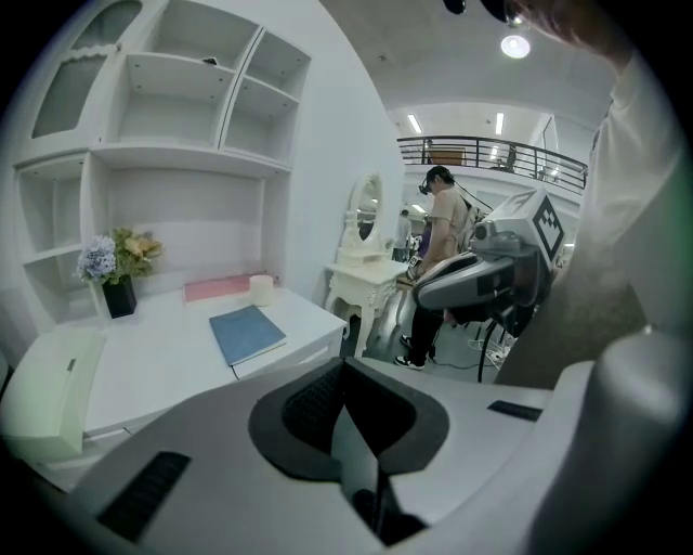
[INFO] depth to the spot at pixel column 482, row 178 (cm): 281
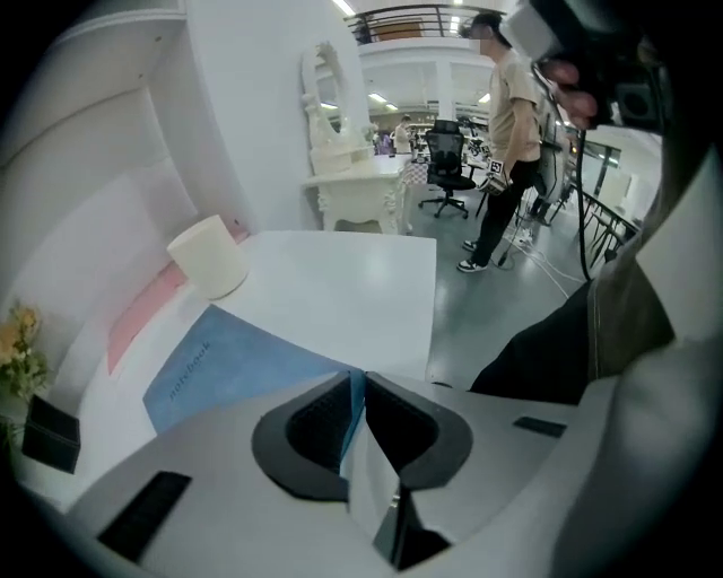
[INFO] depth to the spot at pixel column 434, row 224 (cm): 173
